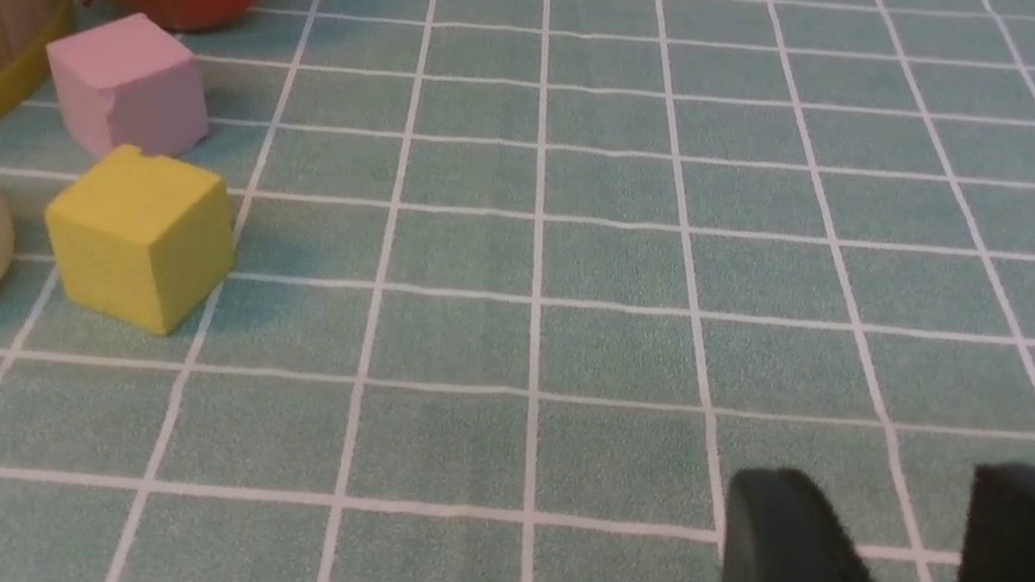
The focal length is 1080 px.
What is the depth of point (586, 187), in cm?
36.8
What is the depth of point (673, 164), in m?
0.38
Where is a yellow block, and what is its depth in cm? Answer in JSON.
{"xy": [137, 219], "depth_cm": 29.1}
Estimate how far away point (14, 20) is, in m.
0.38
